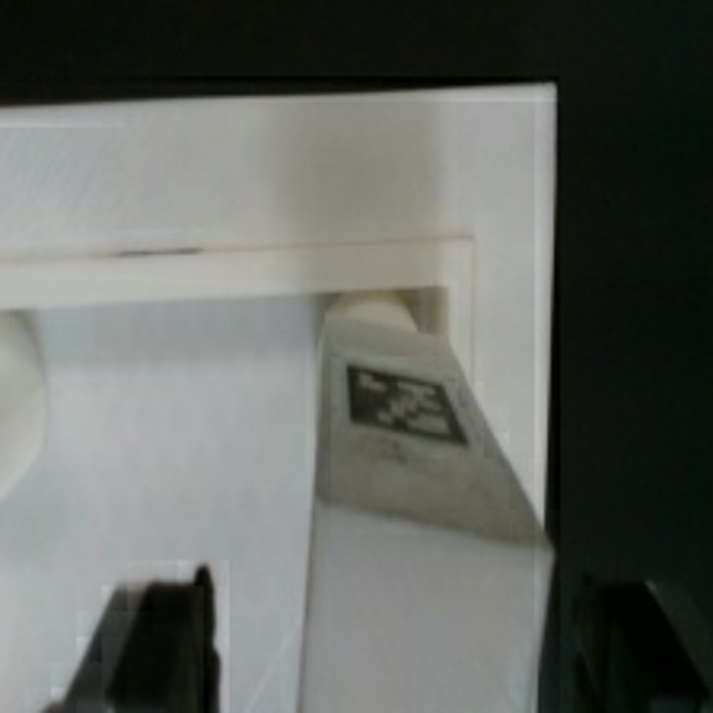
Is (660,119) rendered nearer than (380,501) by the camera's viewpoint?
No

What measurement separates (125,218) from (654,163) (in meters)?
0.151

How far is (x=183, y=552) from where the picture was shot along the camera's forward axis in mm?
161

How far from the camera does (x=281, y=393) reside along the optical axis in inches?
6.15

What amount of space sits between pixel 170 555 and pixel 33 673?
0.051 metres

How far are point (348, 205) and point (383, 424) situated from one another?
4.8 cm

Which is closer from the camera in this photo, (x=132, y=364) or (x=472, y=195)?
(x=472, y=195)

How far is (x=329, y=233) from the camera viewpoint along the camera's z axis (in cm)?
12.7

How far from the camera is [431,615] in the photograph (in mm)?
69

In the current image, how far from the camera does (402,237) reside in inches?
5.06

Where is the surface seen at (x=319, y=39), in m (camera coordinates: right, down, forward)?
(-0.012, -0.050, 0.144)

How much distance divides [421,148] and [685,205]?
9.2 cm

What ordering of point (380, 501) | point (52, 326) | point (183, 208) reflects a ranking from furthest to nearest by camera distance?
point (52, 326)
point (183, 208)
point (380, 501)

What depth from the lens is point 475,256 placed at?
0.130m

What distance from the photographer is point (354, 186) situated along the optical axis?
0.126 metres

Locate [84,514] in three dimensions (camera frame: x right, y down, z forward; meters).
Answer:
(-0.086, 0.029, 0.157)

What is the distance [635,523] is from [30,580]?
0.198 meters

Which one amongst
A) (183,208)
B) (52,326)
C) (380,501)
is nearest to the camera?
(380,501)

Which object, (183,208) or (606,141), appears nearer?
(183,208)

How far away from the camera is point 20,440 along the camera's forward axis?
0.137 metres

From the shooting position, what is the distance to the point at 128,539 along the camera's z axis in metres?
0.159

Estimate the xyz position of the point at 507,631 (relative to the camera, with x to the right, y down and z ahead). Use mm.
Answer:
(20, 22, 69)
